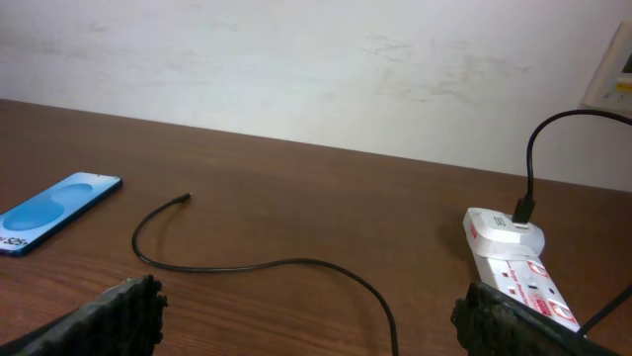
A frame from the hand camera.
i need the depth for the point at (548,167)
In inches, please. about 22.7 inches
need distance the point at (594,95) to the point at (126,19)
In inches, please. about 31.9 inches
Distance of the point at (552,291) from the lens? In inches, please. about 12.1 inches
